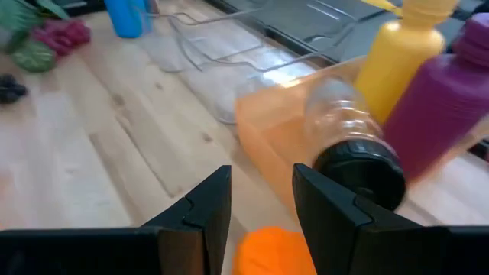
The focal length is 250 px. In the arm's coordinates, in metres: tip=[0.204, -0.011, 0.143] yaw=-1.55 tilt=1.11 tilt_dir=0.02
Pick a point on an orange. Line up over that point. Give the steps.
Orange: at (276, 248)
Going straight down, the gripper lands at: (257, 257)
Offset right in the image ≈ 0.015 m
Offset up in the image ≈ 0.008 m
Image right, in the arm's axes = (cos(yaw), sin(yaw)) = (cos(-1.55), sin(-1.55)) = (0.021, -1.000)
Image up, in the arm's axes = (-sin(yaw), cos(yaw)) = (1.000, 0.021)
Move = offset right × image right + offset up × image up = 0.015 × (0.021, -1.000) + 0.008 × (1.000, 0.021) = (0.008, -0.015) m
Target = tip + move = (0.204, -0.011) + (0.008, -0.015) = (0.212, -0.026) m
Distance to move = √(0.008² + (-0.015)²) = 0.017 m
Lined up before the move (within 0.02 m)? 0.017 < 0.02, so yes
